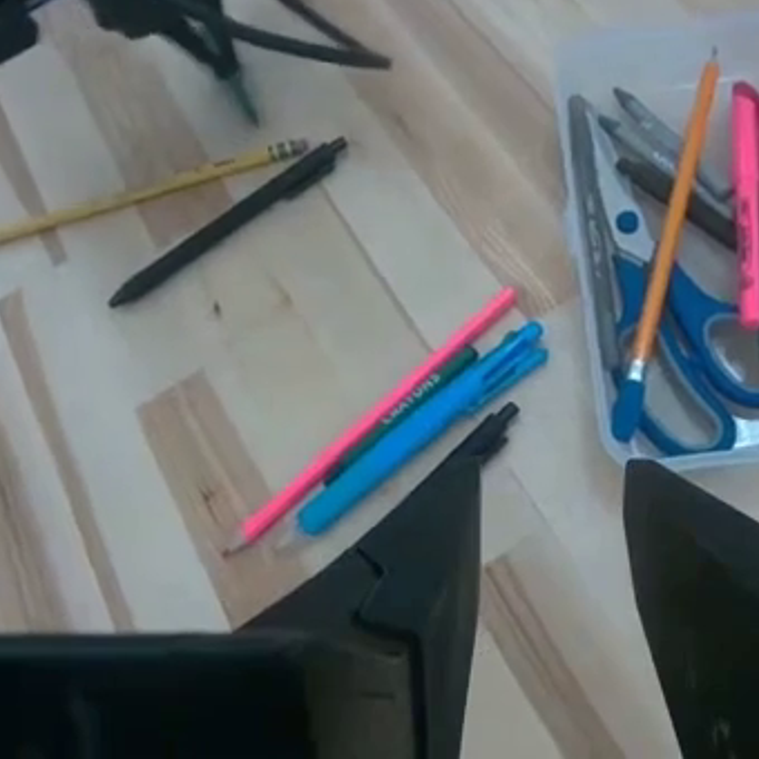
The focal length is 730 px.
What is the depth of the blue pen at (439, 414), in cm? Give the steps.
Physical size ~ 13.1 cm
Endpoints: (298, 524), (540, 337)
Size in pixels = sqrt((540 - 298)**2 + (524 - 337)**2) = 306 px
Distance = focal length * physical size / size in pixels = 730 * 13.1 / 306 = 31.3 cm
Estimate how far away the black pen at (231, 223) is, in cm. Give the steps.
Physical size ~ 14.5 cm
Endpoints: (111, 307), (347, 143)
Size in pixels = sqrt((347 - 111)**2 + (307 - 143)**2) = 287 px
Distance = focal length * physical size / size in pixels = 730 * 14.5 / 287 = 36.9 cm
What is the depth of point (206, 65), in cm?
40.2
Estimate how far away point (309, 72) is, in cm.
40.8
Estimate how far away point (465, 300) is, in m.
0.34
